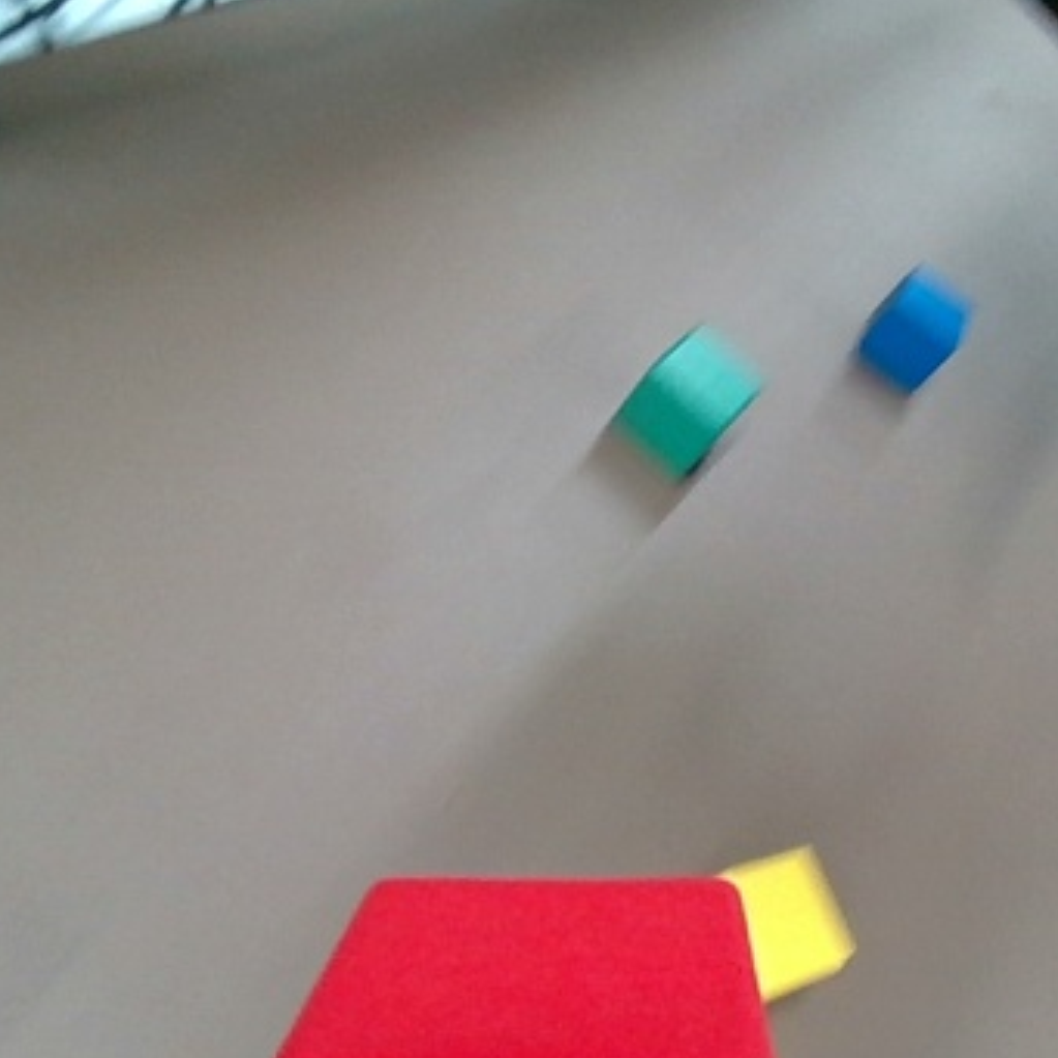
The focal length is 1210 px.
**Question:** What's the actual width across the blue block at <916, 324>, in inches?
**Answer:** 2.6 in

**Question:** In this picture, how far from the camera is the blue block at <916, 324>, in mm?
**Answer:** 771 mm

